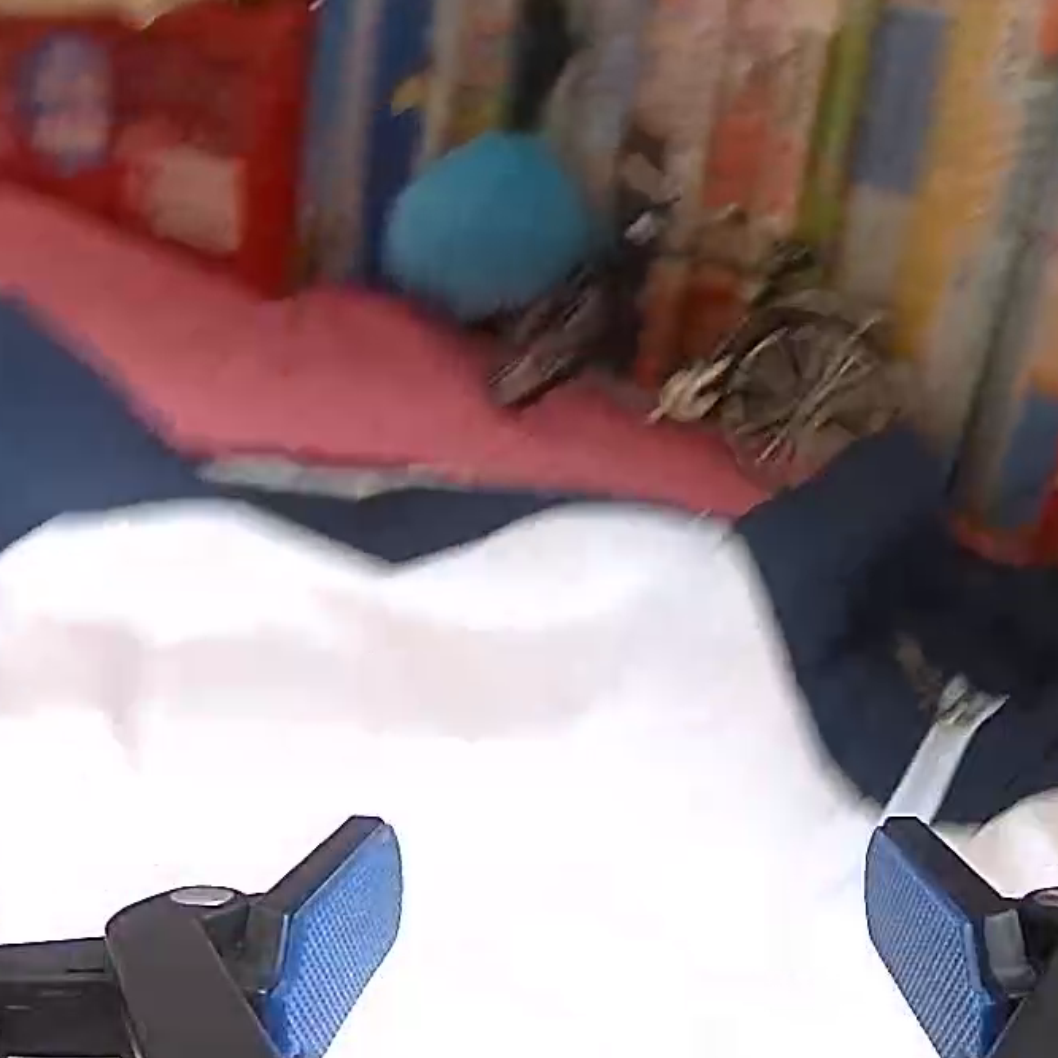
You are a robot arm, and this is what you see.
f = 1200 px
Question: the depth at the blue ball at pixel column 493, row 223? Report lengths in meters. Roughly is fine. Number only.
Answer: 0.43

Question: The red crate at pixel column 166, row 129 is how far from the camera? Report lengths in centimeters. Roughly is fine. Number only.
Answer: 50

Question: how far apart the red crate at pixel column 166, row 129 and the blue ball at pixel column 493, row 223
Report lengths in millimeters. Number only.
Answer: 193

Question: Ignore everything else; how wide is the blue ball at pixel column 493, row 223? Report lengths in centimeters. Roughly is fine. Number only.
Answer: 8

